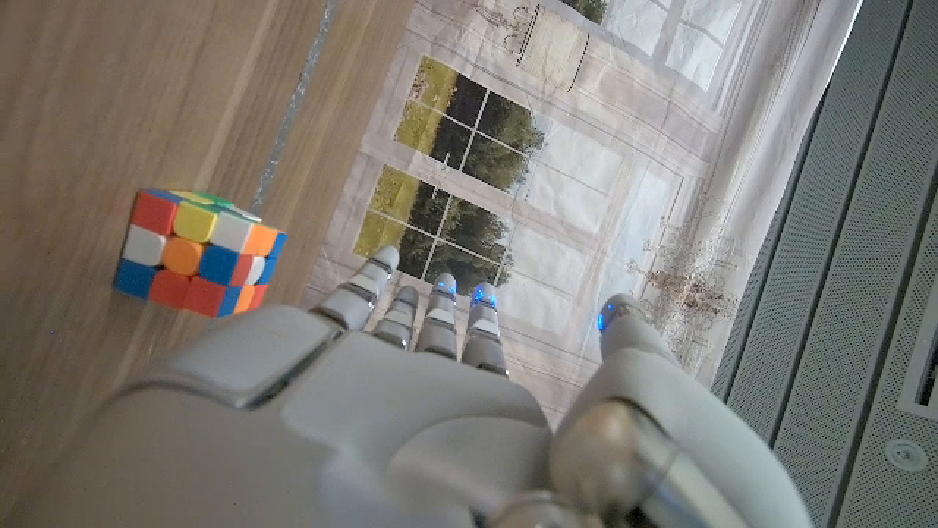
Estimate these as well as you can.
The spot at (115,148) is 0 centimetres above the table.
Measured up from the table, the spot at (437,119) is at 11 centimetres.
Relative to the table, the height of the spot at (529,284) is 37 centimetres.
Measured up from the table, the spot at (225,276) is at 5 centimetres.
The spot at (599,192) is 44 centimetres above the table.
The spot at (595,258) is 48 centimetres above the table.
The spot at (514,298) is 35 centimetres above the table.
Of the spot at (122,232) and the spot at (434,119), the spot at (122,232) is lower.
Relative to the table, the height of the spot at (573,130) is 34 centimetres.
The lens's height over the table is 14 centimetres.
